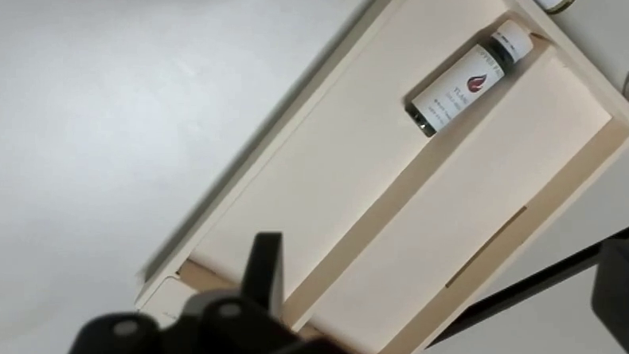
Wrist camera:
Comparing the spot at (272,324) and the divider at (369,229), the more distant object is the divider at (369,229).
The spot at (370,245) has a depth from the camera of 38.1 cm.
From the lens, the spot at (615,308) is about 14.6 cm away.
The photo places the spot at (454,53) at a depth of 34.4 cm.
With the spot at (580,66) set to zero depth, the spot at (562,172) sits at 5.1 cm.
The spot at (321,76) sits 33.7 cm from the camera.
